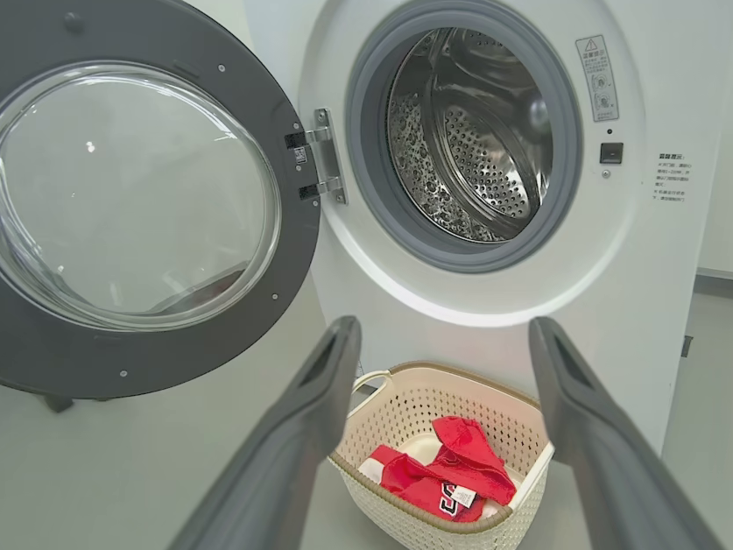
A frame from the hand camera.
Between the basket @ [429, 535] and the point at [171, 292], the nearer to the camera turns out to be the basket @ [429, 535].
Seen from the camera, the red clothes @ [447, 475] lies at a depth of 56.0 cm.
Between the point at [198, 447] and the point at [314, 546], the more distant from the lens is the point at [198, 447].
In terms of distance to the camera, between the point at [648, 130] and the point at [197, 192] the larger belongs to the point at [197, 192].
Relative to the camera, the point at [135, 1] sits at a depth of 49.7 cm.
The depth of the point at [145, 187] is 52.0 cm.
